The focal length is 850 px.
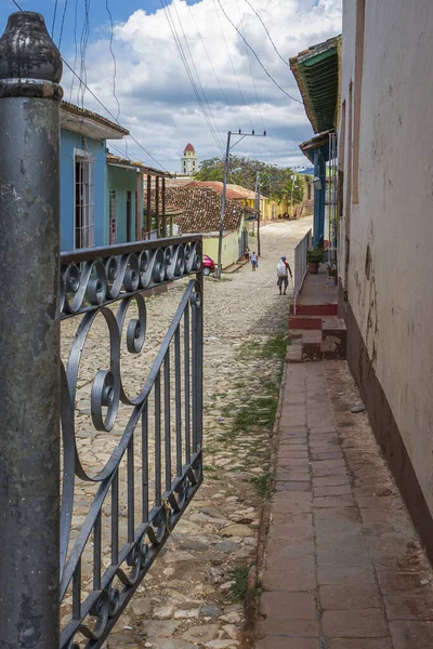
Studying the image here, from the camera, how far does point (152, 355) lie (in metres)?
11.1

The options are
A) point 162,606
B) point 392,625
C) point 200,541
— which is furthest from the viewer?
point 200,541

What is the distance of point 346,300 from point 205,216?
36829 millimetres

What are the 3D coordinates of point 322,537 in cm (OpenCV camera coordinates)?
(48, 97, 389)

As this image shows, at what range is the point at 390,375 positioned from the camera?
4895mm

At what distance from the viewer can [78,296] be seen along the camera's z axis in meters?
2.02

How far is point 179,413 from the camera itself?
331 cm

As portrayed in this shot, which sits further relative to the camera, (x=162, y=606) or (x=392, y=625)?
(x=162, y=606)

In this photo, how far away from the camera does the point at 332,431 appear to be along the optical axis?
20.1ft

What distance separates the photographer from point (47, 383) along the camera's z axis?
1.64 metres

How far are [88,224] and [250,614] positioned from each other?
585 inches

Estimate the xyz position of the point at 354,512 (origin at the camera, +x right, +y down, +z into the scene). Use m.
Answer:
(0.69, 0.93, 4.21)

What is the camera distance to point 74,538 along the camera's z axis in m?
4.38

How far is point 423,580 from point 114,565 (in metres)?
1.36

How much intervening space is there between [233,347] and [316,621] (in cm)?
937

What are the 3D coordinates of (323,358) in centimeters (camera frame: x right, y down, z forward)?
(120, 38, 954)

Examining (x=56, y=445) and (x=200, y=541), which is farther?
(x=200, y=541)

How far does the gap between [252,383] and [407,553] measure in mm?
5588

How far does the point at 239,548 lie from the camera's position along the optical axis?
416cm

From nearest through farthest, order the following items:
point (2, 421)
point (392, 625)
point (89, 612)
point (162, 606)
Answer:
1. point (2, 421)
2. point (89, 612)
3. point (392, 625)
4. point (162, 606)

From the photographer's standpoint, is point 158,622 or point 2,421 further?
point 158,622

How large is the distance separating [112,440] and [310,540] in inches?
116

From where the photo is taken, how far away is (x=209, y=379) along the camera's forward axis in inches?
374
